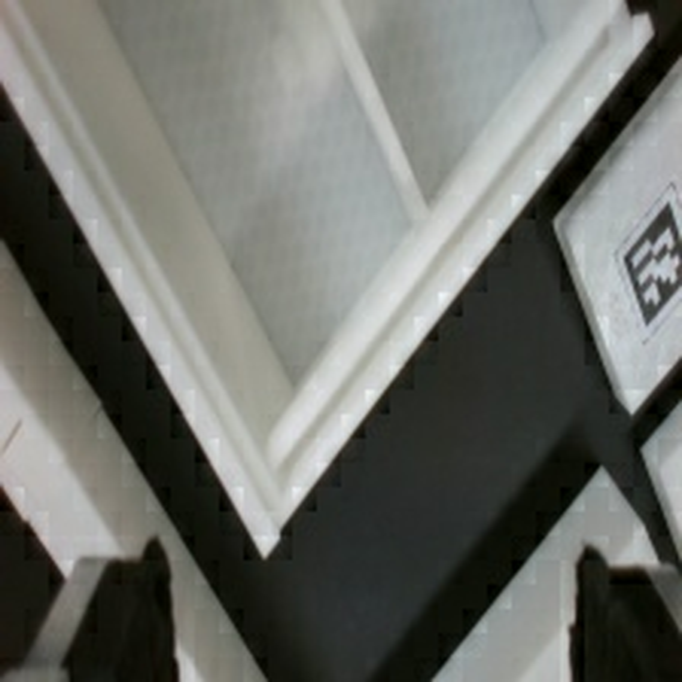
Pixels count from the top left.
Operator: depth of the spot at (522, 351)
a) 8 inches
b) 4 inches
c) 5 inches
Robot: a) 8 inches
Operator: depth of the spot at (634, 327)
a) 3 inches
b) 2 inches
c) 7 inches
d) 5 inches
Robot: c) 7 inches
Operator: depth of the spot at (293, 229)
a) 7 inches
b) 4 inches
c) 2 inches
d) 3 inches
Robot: a) 7 inches
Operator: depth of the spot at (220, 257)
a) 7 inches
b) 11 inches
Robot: a) 7 inches
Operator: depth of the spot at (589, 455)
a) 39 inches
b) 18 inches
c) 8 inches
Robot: c) 8 inches
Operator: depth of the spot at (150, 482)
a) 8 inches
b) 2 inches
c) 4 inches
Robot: a) 8 inches
